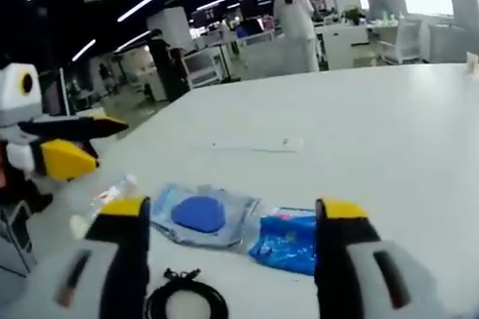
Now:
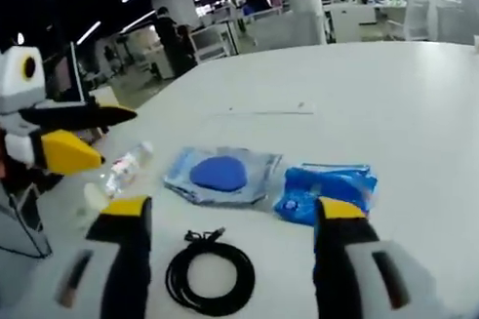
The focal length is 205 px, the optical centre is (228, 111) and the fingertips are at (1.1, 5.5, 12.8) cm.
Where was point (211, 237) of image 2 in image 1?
[188, 276]
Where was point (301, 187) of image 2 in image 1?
[276, 233]
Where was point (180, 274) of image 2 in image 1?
[159, 309]
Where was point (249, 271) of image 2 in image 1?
[222, 309]
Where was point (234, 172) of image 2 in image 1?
[213, 212]
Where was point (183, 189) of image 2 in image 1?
[165, 227]
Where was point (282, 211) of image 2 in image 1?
[256, 256]
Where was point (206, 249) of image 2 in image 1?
[183, 286]
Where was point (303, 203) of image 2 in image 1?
[277, 248]
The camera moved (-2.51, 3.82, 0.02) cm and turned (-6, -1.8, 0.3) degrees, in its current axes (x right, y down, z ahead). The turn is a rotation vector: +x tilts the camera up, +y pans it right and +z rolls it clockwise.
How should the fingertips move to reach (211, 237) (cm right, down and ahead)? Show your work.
In image 1: (188, 276)
Lens distortion: too large to triangulate
Depth ≈ 23.3 cm
Right of the camera ≈ -2.3 cm
Down from the camera ≈ 16.7 cm
From the fingertips = (right, down, depth) − fingertips = (-2.3, 16.7, 23.3) − (1.1, 5.5, 12.8) = (-3.4, 11.2, 10.5) cm
Would the fingertips close on that exact spot? no
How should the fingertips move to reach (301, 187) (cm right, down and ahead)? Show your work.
In image 1: (276, 233)
Lens distortion: noticeable, but triangulation still works here
With the camera's turn undone = (276, 233) rotated by (6, 1.8, -0.3) degrees = (281, 206)
Shift in x = 281 − 301 = -20 px
Pixels from centre = 281 − 228 = 53 px
Depth = (focal length × move right − pixels from centre × move ahead) ÷ shift = (205 × (-2.51) − 53 × 0.02) ÷ (-20) = (-514.55 − 1.06) ÷ (-20) = -515.61 ÷ (-20) = 25.8 cm
Right of the camera ≈ 10.2 cm
Down from the camera ≈ 10.6 cm
From the fingertips = (right, down, depth) − fingertips = (10.2, 10.6, 25.8) − (1.1, 5.5, 12.8) = (9.1, 5.1, 13.0) cm
Would the fingertips close on that exact spot? no
